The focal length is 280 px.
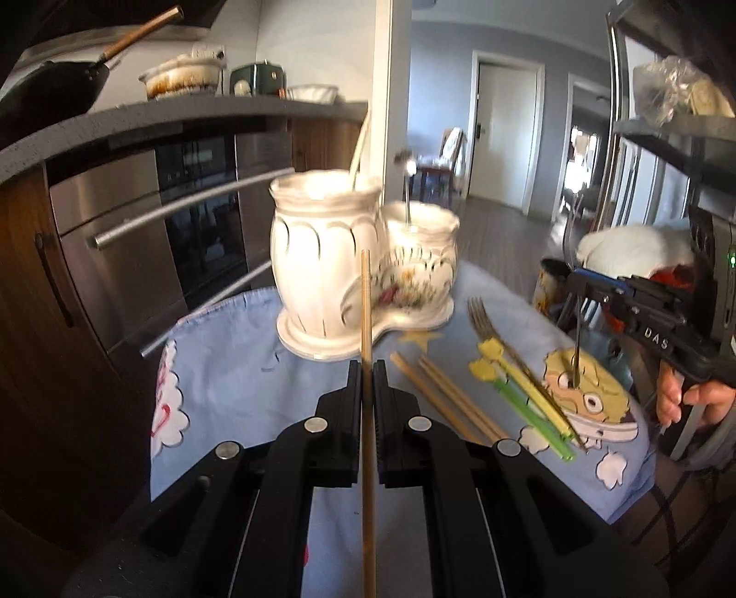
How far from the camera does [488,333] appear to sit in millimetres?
294

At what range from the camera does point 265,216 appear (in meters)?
0.652

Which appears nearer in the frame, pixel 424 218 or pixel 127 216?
pixel 424 218

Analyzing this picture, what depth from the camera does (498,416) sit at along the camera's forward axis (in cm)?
20.3

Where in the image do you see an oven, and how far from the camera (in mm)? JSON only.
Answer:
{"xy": [152, 258], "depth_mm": 392}

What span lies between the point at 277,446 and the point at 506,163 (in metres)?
3.951

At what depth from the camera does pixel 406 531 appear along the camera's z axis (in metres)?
0.129

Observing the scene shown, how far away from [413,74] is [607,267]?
3.645 m

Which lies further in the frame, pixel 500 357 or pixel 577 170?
pixel 577 170

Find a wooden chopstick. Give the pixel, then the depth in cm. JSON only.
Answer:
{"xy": [367, 313], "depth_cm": 14.7}

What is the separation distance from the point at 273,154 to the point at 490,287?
57.2cm

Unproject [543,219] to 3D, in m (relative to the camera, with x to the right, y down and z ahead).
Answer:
(2.306, -1.068, 3.025)

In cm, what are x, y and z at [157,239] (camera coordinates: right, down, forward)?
(-36.3, -11.0, 39.2)

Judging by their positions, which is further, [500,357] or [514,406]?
[500,357]

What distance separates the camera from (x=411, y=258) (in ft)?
0.750

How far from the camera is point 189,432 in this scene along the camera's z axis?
168 mm

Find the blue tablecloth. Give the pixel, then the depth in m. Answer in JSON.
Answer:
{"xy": [230, 382], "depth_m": 0.214}

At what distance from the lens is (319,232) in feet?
0.592

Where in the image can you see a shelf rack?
[667, 138]

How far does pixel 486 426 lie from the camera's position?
0.193 metres

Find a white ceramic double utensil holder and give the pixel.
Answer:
(353,272)

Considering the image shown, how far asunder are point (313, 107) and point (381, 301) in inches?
26.79
